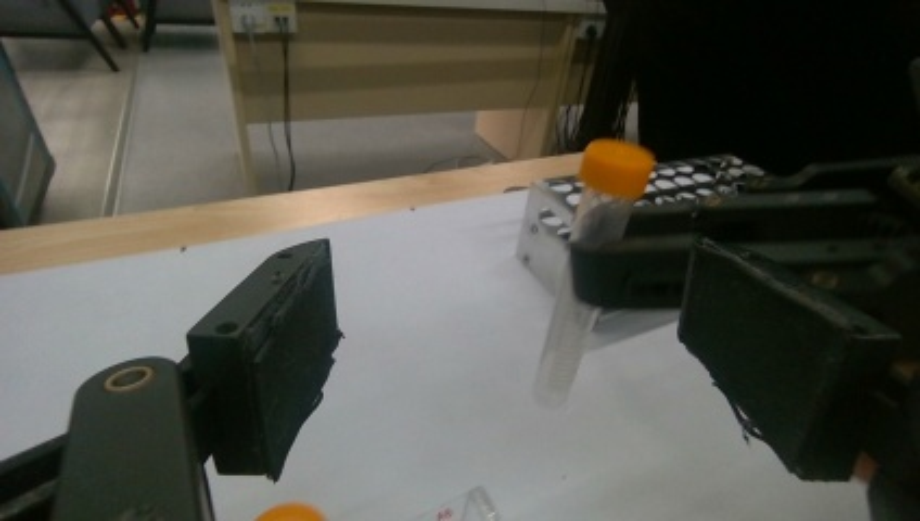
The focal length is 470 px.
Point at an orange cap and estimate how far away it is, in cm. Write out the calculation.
Pixel: (617, 163)
Endpoints: (582, 159), (647, 175)
Apparent span = sqrt((647 - 582)^2 + (175 - 159)^2) = 67 px
Actual span: about 2.0 cm
Distance = focal length * actual span / apparent span = 470 * 2.0 / 67 = 14.0 cm
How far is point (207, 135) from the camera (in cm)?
216.3
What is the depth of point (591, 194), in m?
0.15
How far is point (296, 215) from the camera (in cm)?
46.7
